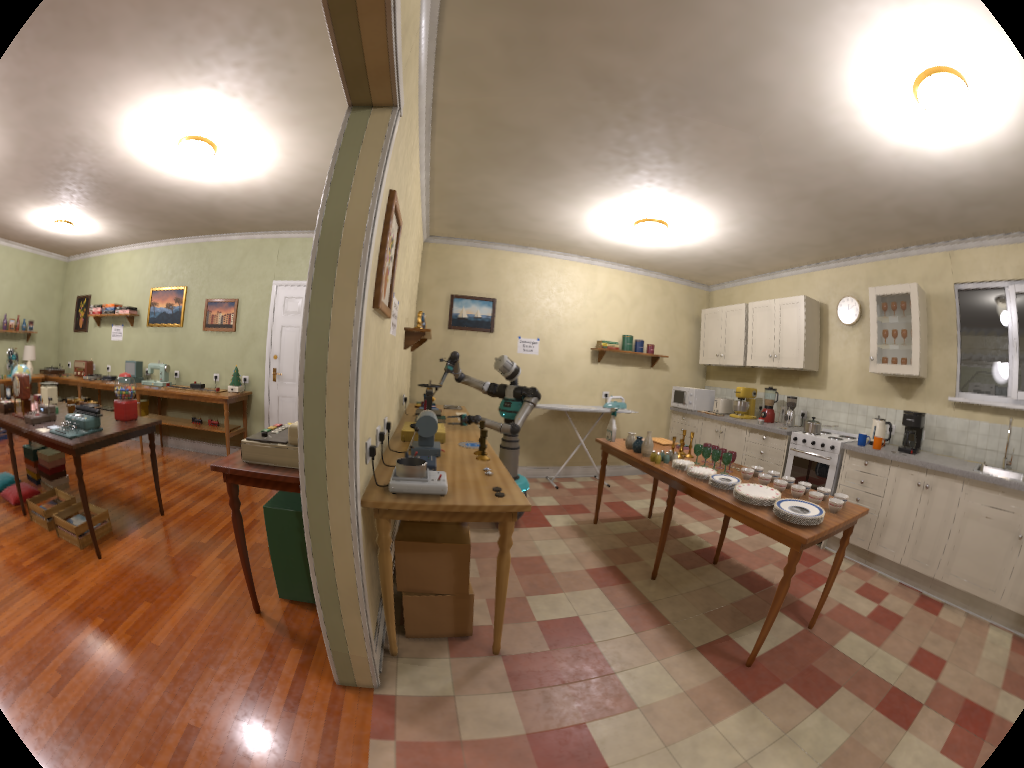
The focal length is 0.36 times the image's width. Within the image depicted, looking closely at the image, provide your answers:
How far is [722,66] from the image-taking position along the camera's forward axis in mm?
927

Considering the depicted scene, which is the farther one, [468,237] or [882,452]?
[468,237]

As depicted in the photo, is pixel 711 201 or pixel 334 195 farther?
pixel 711 201

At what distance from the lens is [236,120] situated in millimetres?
1291

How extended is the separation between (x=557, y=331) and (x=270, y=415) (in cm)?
340.4

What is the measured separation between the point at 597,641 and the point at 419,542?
99.4 cm

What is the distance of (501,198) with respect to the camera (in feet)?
8.786

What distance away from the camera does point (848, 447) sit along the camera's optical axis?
1.957 m

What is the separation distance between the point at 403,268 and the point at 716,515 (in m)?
3.440

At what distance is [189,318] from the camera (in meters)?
3.122

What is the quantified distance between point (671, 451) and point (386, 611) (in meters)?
1.911

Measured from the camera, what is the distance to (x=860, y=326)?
227.5cm

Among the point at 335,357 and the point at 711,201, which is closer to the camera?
the point at 335,357

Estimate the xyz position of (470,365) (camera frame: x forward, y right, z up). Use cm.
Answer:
(390.9, -44.6, 19.9)

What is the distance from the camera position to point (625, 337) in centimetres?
412.9

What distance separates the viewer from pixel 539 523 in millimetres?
2871

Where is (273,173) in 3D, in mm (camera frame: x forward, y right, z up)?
(2018, -1795, 1584)

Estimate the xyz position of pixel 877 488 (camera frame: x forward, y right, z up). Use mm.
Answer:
(1657, 2714, -776)

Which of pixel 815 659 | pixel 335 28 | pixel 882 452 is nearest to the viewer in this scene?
pixel 335 28

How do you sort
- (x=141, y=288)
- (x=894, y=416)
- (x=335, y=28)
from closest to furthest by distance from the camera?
1. (x=335, y=28)
2. (x=894, y=416)
3. (x=141, y=288)

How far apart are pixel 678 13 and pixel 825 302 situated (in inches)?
129.02

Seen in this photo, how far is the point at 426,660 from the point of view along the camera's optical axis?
1.237 m

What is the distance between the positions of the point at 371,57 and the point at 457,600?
1996 millimetres
